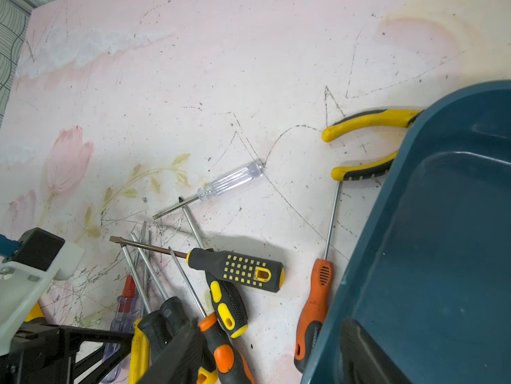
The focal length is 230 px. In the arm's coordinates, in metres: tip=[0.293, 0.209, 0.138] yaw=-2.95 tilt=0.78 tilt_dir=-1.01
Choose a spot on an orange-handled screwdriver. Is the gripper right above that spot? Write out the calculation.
Orange-handled screwdriver: at (315, 303)
Where the gripper would land: (312, 301)
Gap right in the picture ≈ 0.003 m
Gap up in the picture ≈ -0.002 m
Picture right, in the arm's axes = (cos(yaw), sin(yaw)) = (cos(-2.95), sin(-2.95)) = (-0.982, -0.190)
Picture up, in the arm's axes = (-sin(yaw), cos(yaw)) = (0.190, -0.982)
Move = gap right × picture right + gap up × picture up = 0.003 × (-0.982, -0.190) + (-0.002) × (0.190, -0.982) = (-0.003, 0.001) m
Target = tip + move = (0.293, 0.209) + (-0.003, 0.001) = (0.290, 0.210) m
Length of the move = √((-0.003)² + 0.001²) = 0.003 m
Lined up (within 0.02 m)? 0.003 < 0.02, so yes
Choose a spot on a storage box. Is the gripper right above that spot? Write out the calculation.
Storage box: at (494, 267)
Where the gripper would land: (312, 301)
Gap right in the picture ≈ 0.132 m
Gap up in the picture ≈ 0.026 m
Picture right, in the arm's axes = (cos(yaw), sin(yaw)) = (cos(-2.95), sin(-2.95)) = (-0.982, -0.190)
Picture up, in the arm's axes = (-sin(yaw), cos(yaw)) = (0.190, -0.982)
Move = gap right × picture right + gap up × picture up = 0.132 × (-0.982, -0.190) + 0.026 × (0.190, -0.982) = (-0.125, -0.051) m
Target = tip + move = (0.293, 0.209) + (-0.125, -0.051) = (0.168, 0.158) m
Length of the move = √((-0.125)² + (-0.051)²) = 0.135 m
Lined up (within 0.02 m)? 0.135 ≥ 0.02, so no
